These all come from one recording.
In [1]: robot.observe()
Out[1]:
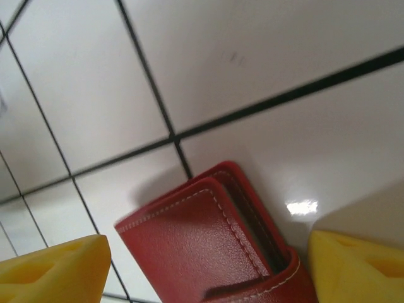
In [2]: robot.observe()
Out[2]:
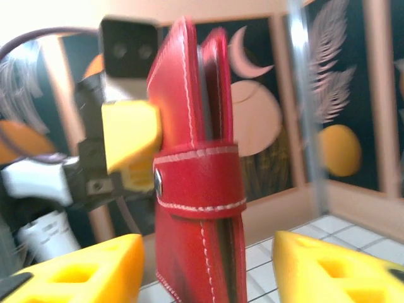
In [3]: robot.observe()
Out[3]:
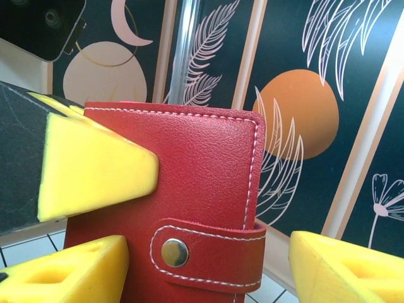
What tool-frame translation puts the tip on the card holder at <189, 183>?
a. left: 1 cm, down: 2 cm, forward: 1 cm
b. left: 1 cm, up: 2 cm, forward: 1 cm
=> b.
